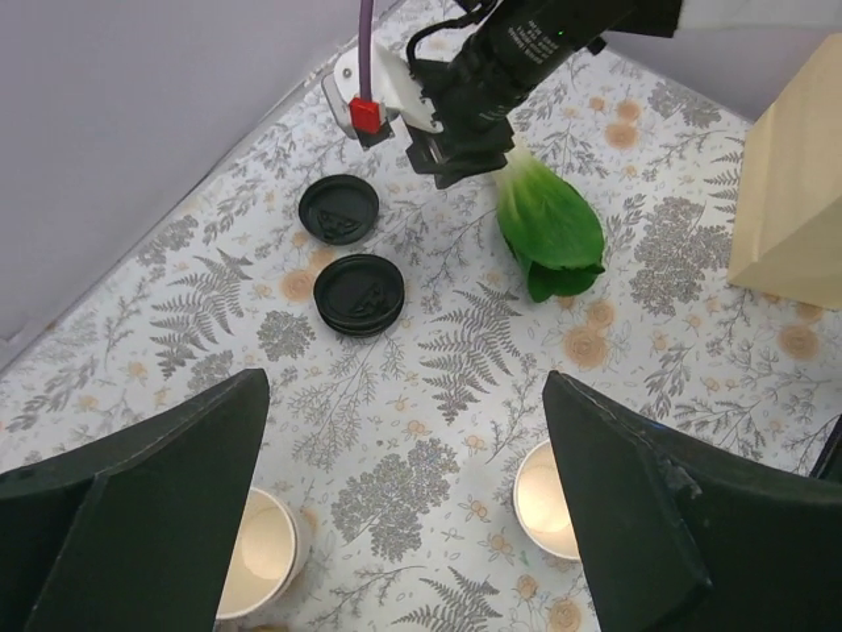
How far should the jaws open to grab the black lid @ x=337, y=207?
0.09 m
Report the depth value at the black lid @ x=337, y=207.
0.60 m
